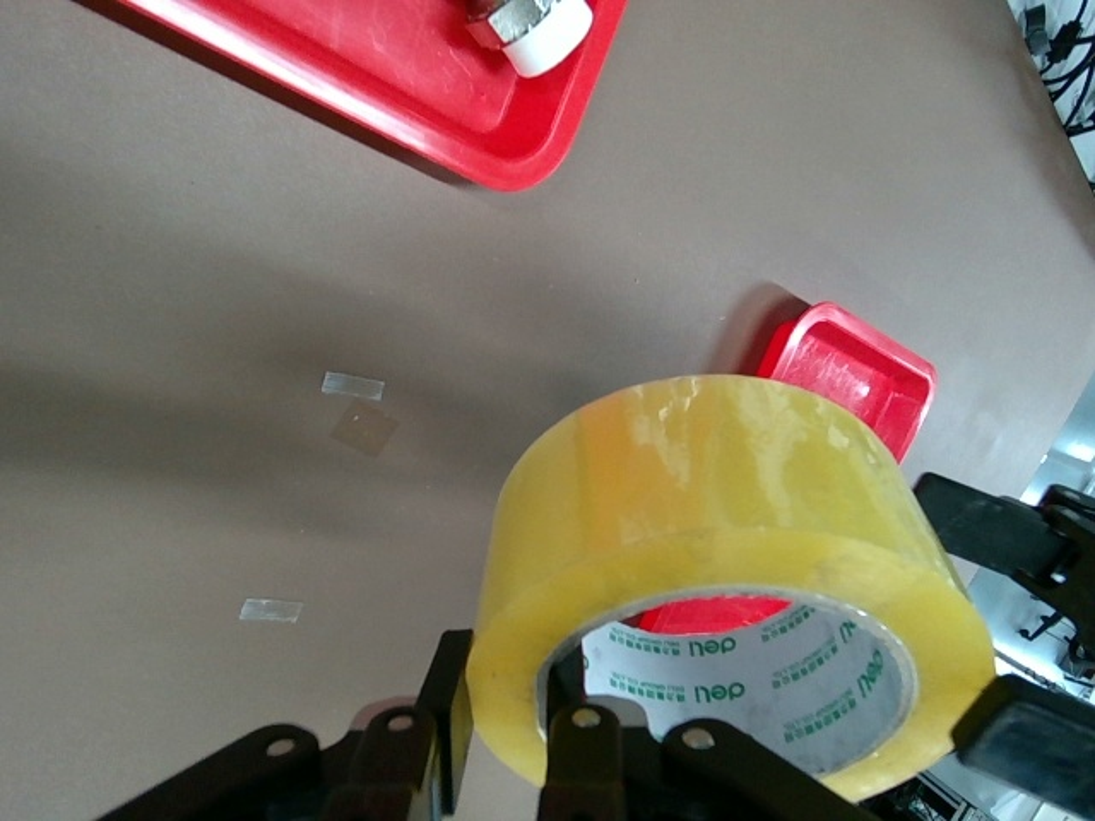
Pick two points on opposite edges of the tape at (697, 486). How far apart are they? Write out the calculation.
Physical span ≈ 9.0 cm
Opposite edges: (487, 571), (965, 597)
Span in pixels = √((965 - 487)² + (597 - 571)²) = 479 px
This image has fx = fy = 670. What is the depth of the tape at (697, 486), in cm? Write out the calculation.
Distance from the camera = focal length × physical span / span in pixels = 670 × 9.0 / 479 = 12.6 cm
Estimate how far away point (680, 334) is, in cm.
46.0
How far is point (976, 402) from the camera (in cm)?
79.5
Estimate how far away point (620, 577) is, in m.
0.118
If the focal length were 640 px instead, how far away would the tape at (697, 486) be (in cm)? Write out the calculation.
Distance from the camera = focal length × physical span / span in pixels = 640 × 9.0 / 479 = 12.0 cm
